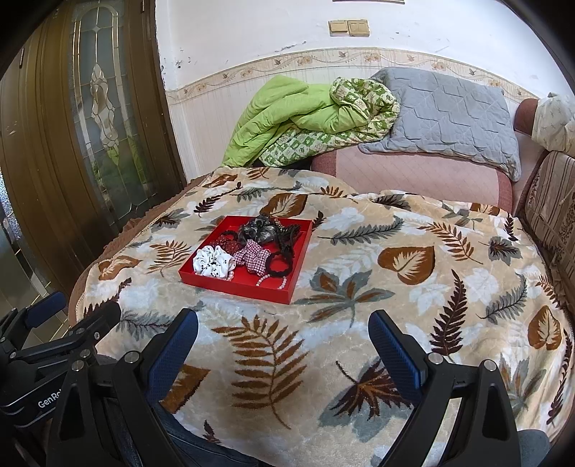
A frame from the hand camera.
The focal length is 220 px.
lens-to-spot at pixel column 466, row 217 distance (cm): 48.6
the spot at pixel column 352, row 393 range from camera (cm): 22.6
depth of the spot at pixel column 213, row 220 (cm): 65.2
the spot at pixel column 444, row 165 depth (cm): 56.0
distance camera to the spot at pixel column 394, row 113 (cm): 55.8
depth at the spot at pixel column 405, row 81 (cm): 53.4
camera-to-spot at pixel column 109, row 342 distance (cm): 32.0
